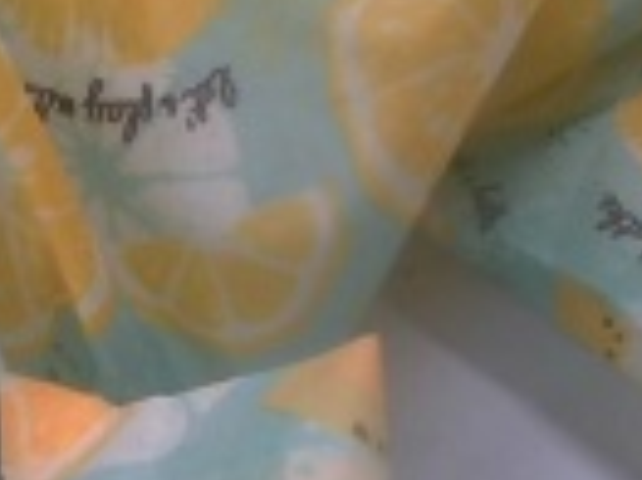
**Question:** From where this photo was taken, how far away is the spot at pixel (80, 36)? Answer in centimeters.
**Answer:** 12.4cm

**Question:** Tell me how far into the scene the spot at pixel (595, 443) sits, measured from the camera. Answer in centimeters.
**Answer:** 17.5cm

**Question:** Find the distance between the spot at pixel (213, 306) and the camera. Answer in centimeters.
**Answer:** 12.7cm

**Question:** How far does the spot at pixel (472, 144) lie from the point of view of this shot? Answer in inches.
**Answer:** 7.4in

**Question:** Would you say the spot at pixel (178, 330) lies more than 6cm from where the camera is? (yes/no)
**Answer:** yes

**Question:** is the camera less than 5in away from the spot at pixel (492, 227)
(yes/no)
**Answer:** no

